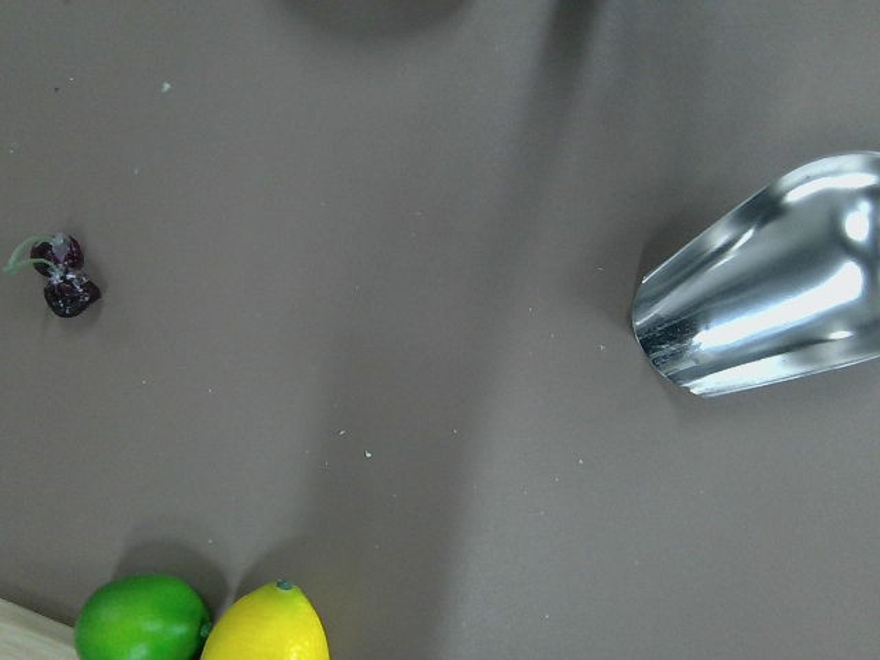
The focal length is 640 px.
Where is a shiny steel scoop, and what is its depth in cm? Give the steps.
Location: (767, 299)
Edge pixels: (747, 201), (788, 378)
Apparent size = √((788 - 747)² + (378 - 201)²) = 182 px
Actual size ≈ 9.3 cm
Distance = focal length × actual size / apparent size = 640 × 9.3 / 182 = 32.7 cm
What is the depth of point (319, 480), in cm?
36.5
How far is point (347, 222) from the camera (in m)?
0.36
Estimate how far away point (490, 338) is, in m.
0.35
